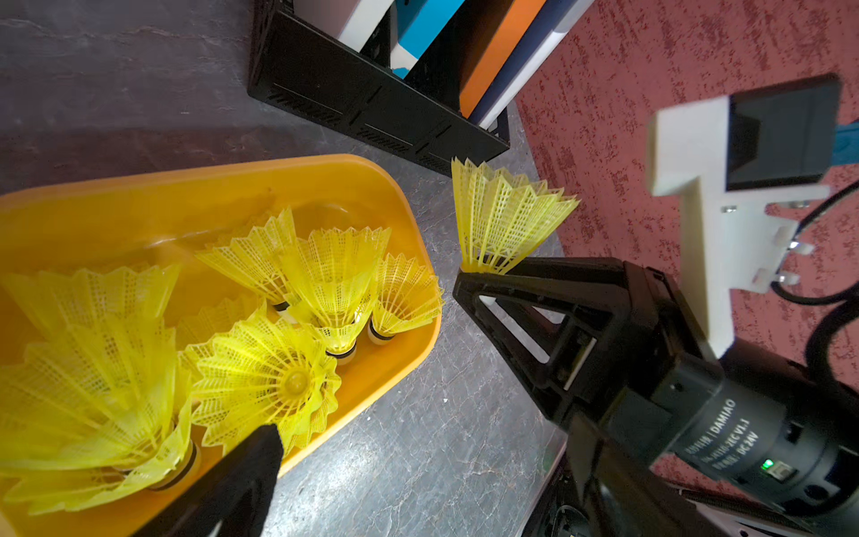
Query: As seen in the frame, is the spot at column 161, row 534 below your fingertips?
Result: yes
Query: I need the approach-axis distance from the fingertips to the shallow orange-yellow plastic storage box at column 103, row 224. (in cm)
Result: 8.7 centimeters
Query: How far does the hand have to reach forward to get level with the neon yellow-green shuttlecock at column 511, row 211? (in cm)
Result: 7.7 centimeters
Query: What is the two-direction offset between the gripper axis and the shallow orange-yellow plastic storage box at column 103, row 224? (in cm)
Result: left 16.8 centimeters / up 3.5 centimeters
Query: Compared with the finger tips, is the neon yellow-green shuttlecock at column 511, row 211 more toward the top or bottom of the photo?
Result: top
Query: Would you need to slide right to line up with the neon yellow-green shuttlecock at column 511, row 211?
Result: yes
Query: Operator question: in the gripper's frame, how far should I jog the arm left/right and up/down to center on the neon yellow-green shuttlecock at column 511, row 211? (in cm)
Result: right 4.1 centimeters / up 4.5 centimeters
